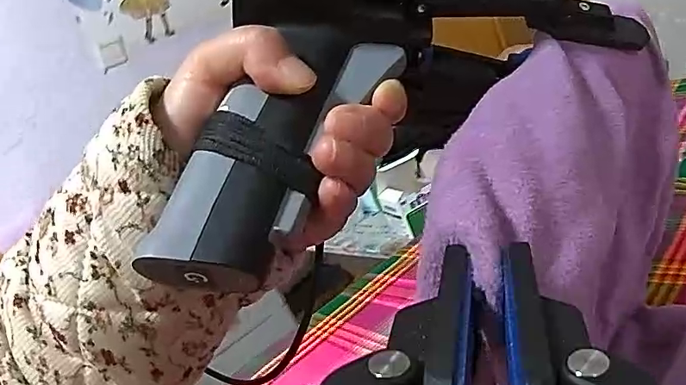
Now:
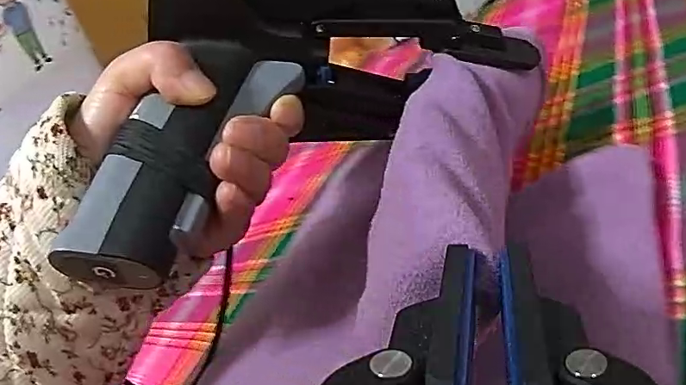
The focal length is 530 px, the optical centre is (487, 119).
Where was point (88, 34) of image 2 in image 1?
out of view
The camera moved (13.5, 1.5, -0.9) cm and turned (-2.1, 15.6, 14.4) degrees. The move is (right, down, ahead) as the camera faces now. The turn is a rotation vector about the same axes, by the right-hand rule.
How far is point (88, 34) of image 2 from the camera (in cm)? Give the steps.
In image 1: out of view, so can't triangulate
Depth by eye: about 142.8 cm
